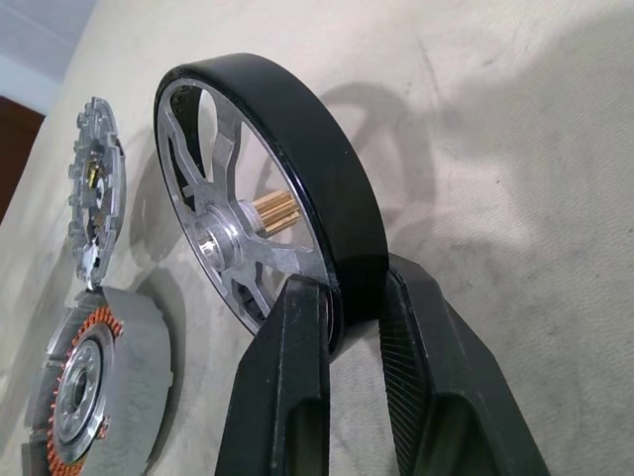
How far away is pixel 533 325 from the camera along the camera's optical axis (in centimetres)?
9.0

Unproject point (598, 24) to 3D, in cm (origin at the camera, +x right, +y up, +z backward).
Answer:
(7.3, 5.5, -9.9)

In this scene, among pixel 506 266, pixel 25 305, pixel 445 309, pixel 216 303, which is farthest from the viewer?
pixel 25 305

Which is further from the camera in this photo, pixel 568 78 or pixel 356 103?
pixel 356 103

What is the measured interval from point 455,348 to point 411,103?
0.301 feet

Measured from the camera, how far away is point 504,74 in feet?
0.37

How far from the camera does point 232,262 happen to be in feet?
0.41

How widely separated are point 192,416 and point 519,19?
18.7cm

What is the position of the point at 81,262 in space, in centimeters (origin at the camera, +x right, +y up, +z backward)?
(-12.7, -1.4, -21.4)

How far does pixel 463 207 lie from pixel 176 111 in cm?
8.9

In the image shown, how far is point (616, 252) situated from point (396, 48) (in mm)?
99

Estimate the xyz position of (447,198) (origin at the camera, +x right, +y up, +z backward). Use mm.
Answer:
(39, 11, -113)

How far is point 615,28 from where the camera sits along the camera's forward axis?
96mm

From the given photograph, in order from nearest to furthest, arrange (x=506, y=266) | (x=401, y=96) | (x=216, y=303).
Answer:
(x=506, y=266) < (x=401, y=96) < (x=216, y=303)

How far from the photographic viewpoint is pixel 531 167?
100 millimetres

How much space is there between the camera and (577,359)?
0.08m

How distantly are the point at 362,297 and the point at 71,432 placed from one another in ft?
0.56

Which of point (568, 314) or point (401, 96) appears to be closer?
point (568, 314)

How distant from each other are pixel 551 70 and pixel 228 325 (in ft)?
0.47

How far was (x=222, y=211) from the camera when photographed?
0.12 meters

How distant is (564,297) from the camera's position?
88mm

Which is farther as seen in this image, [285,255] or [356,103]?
[356,103]

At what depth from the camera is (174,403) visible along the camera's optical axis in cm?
17.7
